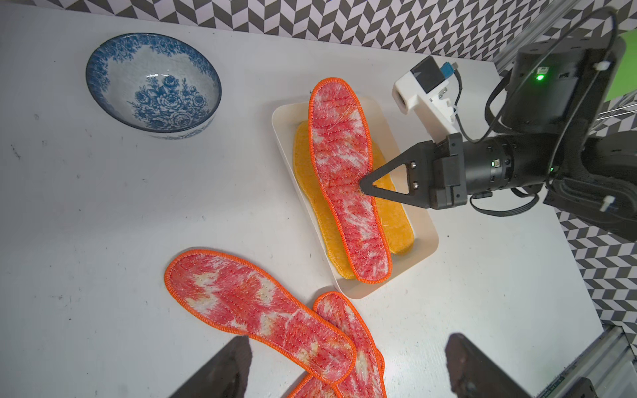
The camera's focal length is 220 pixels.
Between the mottled insole at (344, 179) and the storage box at (282, 145), the end effector is closest to the mottled insole.
